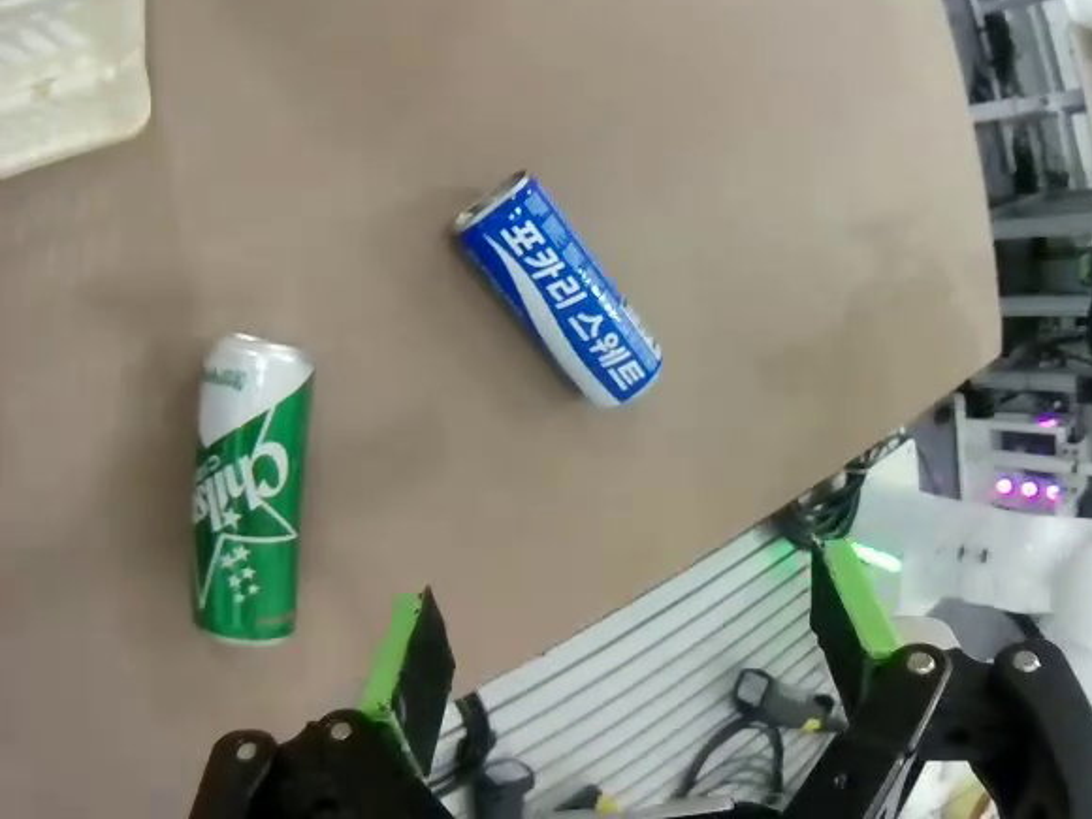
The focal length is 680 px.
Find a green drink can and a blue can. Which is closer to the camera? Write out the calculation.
Green drink can: at (256, 385), depth ≈ 26.0 cm
Blue can: at (516, 236), depth ≈ 33.0 cm
Compare the depths: 26.0 < 33.0
Closer to the camera: green drink can
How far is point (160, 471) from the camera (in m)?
0.277
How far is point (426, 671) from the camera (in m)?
0.120
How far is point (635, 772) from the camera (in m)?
0.634
